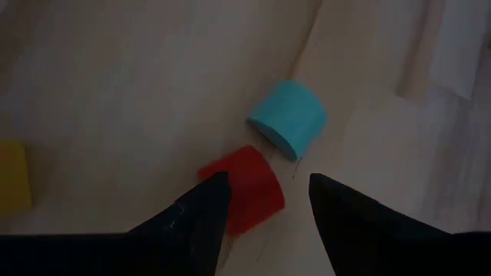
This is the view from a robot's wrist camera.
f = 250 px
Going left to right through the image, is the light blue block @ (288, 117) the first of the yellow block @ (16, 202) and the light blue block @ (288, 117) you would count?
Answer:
No.
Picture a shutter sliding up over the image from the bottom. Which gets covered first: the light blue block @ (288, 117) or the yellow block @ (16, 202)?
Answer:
The yellow block.
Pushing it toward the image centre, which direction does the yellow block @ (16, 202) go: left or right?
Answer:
Right.
